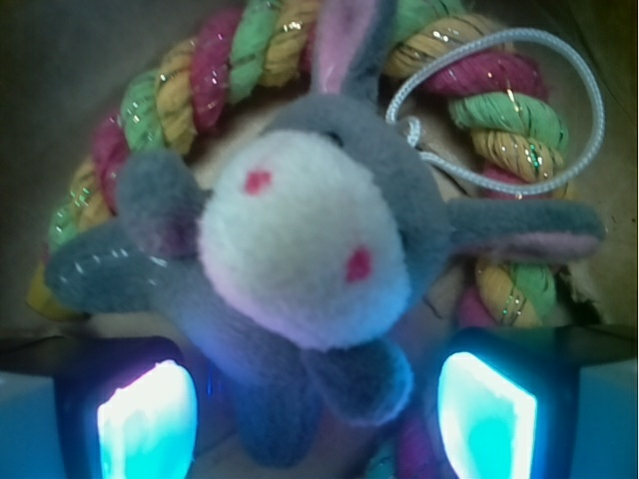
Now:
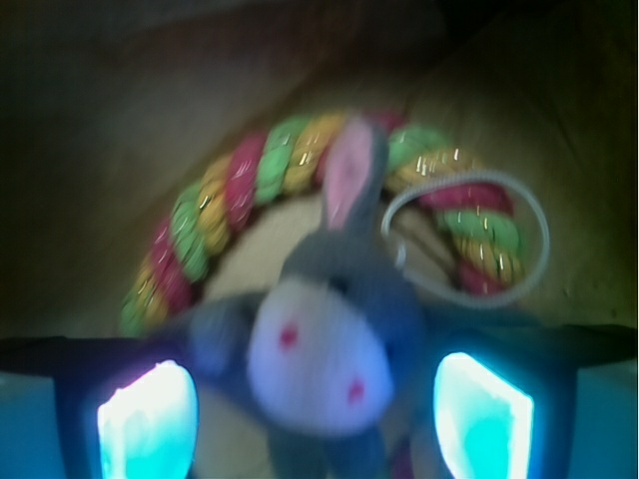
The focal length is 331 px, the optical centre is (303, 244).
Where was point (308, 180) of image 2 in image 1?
[295, 59]
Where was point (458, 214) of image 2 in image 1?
[484, 95]
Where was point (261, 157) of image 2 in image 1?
[238, 23]
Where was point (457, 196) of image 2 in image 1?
[483, 70]
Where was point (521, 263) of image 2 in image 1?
[565, 159]
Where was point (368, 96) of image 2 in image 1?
out of view
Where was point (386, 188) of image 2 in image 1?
[392, 69]
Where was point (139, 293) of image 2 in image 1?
[75, 192]
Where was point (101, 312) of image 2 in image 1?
[33, 229]
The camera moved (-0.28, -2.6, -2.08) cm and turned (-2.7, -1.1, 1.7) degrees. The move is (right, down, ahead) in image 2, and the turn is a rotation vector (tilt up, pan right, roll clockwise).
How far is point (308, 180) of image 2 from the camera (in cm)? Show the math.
Same point in image 1: (295, 59)
Lens distortion: small
Corrected for the turn = (295, 59) rotated by (2.7, 1.1, -1.7) degrees = (295, 38)
Disparity in y = 38 - 180 = -142 px
Pixels from centre = 38 - 244 = -206 px
Depth = (focal length · move down - pixels from centre · move ahead) / disparity = (331 · (-2.6) - (-206) · (-2.08)) / (-142) = (-860.6 - 428.48) / (-142) = -1289.08 / (-142) = 9.1 cm
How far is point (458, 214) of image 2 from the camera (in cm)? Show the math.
Same point in image 1: (484, 95)
Lens distortion: too large to triangulate
Depth by eye ≈ 8.1 cm
